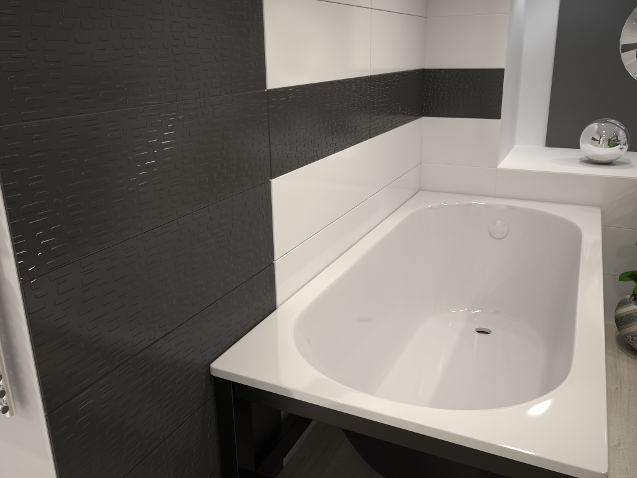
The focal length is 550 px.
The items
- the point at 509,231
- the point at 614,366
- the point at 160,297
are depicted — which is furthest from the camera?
the point at 509,231

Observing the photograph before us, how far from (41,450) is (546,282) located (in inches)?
100

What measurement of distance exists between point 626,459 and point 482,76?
200 centimetres

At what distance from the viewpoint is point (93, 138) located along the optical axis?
111 centimetres

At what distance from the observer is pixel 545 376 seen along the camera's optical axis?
2527 millimetres

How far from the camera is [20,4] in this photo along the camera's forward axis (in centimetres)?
94

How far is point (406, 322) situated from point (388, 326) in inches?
11.0

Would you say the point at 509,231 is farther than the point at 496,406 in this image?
Yes

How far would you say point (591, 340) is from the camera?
165 centimetres

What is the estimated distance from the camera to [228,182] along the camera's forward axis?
155cm

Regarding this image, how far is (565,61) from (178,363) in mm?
3275

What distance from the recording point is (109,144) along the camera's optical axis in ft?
3.76

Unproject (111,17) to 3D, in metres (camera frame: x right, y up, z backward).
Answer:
(-0.42, 0.41, -1.11)

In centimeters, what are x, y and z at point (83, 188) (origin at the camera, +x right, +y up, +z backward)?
(-47, 6, -110)

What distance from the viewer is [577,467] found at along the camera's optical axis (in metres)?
1.16

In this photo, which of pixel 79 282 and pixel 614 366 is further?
pixel 614 366

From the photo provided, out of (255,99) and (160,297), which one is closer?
(160,297)

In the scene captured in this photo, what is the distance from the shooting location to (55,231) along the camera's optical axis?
105 centimetres

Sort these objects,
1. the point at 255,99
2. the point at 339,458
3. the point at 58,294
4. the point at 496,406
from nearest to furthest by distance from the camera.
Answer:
the point at 58,294 < the point at 255,99 < the point at 339,458 < the point at 496,406

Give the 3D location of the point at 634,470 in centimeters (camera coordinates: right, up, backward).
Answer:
(118, -93, -206)

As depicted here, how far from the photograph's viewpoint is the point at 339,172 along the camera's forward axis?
7.42 feet

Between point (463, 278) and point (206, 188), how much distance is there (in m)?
2.14

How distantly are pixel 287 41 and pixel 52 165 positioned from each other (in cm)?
96
